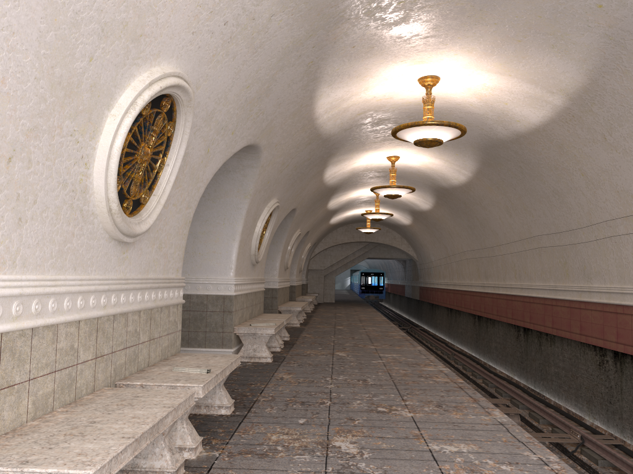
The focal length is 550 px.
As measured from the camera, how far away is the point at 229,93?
4821mm

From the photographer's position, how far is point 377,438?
4313 mm

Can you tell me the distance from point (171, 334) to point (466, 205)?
10440mm

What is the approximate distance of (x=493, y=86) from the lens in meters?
7.41

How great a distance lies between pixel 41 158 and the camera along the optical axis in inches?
105

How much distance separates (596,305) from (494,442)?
528 centimetres

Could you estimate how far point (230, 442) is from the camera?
13.5 feet

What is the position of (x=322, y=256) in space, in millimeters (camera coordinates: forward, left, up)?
(27497, -295, -977)

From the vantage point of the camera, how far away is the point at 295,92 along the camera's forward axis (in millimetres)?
6250

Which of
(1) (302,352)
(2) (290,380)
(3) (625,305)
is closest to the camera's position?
(2) (290,380)

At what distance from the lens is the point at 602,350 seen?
859cm

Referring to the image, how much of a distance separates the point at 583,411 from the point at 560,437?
5.55ft

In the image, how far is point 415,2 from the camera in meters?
5.35

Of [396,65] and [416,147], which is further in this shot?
[416,147]

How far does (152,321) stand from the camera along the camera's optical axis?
4.51m

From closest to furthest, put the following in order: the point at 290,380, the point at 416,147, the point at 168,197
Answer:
the point at 168,197 → the point at 290,380 → the point at 416,147

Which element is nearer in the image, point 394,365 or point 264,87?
point 264,87

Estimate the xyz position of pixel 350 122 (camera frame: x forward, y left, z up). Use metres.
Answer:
(8.88, -0.56, 1.86)

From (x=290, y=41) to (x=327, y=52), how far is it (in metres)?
0.85

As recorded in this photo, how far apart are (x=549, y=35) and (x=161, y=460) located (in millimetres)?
5449

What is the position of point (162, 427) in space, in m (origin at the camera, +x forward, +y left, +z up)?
(2.90, 0.82, -1.01)

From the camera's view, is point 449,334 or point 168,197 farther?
point 449,334

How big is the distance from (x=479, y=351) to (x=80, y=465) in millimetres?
15157
